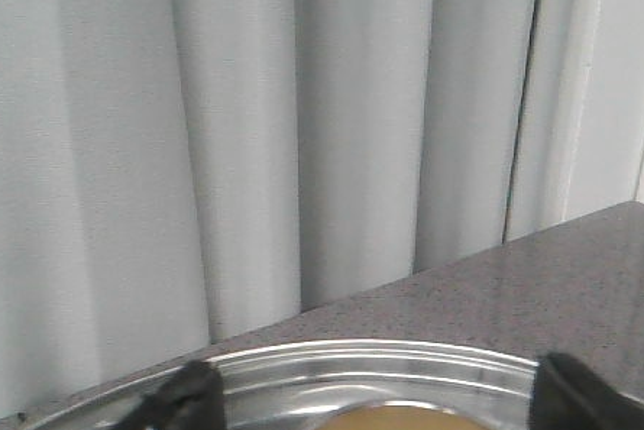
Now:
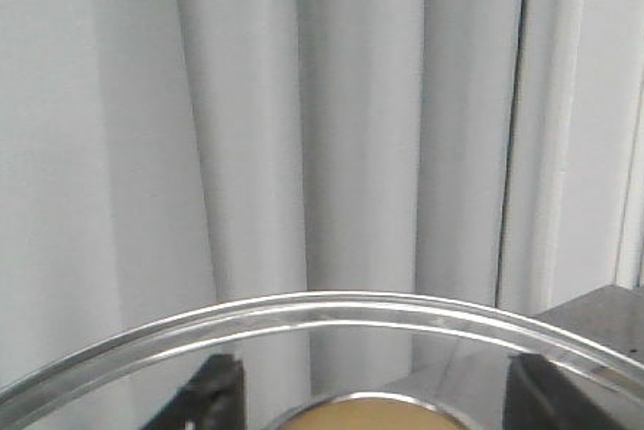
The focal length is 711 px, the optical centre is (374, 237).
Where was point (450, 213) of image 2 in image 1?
[463, 103]
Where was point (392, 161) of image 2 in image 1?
[402, 31]
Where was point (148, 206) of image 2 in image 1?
[109, 45]
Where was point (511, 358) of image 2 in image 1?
on the gripper
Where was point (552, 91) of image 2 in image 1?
out of view
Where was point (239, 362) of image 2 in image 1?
on the gripper
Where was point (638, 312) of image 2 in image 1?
out of view
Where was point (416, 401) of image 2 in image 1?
moved
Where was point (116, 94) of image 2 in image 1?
out of view
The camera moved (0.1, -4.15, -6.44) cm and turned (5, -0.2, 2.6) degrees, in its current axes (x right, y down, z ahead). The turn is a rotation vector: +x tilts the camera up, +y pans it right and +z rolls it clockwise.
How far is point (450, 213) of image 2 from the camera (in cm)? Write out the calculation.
Match in image 1: (463, 103)
Lens distortion: small
With the camera's turn undone = (463, 103) rotated by (-5, 0.2, -2.6) degrees = (460, 162)
Disparity in y = 162 - 213 = -51 px
Pixels from centre = 162 - 237 = -75 px
Depth = (focal length * move down - pixels from centre * move ahead) / disparity = (711 * (-4.15) - (-75) * (-6.44)) / (-51) = (-2950.65 - 483) / (-51) = -3433.65 / (-51) = 67.3 cm
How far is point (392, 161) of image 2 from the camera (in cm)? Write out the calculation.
Match in image 1: (402, 31)
Lens distortion: small
With the camera's turn undone = (402, 31) rotated by (-5, 0.2, -2.6) degrees = (396, 96)
Disparity in y = 96 - 161 = -65 px
Pixels from centre = 96 - 237 = -141 px
Depth = (focal length * move down - pixels from centre * move ahead) / disparity = (711 * (-4.15) - (-141) * (-6.44)) / (-65) = (-2950.65 - 908.04) / (-65) = -3858.69 / (-65) = 59.4 cm
